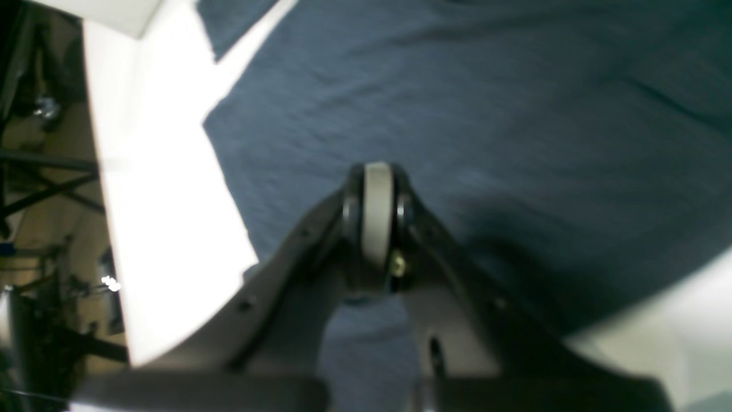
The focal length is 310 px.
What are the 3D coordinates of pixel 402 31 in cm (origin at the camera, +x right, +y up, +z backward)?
(2.0, 11.3, -19.7)

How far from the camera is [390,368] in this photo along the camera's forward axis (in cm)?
19.2

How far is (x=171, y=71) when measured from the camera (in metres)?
0.39

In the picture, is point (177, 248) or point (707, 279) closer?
point (707, 279)

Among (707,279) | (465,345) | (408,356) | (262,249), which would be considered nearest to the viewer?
(465,345)

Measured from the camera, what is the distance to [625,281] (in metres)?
0.14

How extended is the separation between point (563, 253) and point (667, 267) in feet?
0.12

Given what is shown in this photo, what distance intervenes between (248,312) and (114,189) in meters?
0.56

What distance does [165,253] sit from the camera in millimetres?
363

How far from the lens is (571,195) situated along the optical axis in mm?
149

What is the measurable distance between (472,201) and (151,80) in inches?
18.83

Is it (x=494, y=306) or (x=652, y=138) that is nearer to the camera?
(x=494, y=306)

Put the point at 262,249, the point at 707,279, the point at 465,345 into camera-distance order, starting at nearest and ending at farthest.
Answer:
the point at 465,345 → the point at 707,279 → the point at 262,249

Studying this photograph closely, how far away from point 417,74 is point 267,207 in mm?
158

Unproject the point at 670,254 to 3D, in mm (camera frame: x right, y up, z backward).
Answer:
(125, -19, -128)

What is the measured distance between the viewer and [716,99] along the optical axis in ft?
0.41

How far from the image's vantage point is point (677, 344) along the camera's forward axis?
0.12m

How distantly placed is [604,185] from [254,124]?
0.26 metres

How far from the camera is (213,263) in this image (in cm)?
30.6

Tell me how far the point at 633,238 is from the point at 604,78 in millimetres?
75

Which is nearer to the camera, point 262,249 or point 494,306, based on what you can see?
point 494,306

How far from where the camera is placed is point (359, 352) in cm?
20.5

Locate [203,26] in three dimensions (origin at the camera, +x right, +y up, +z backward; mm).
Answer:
(-193, 209, -353)
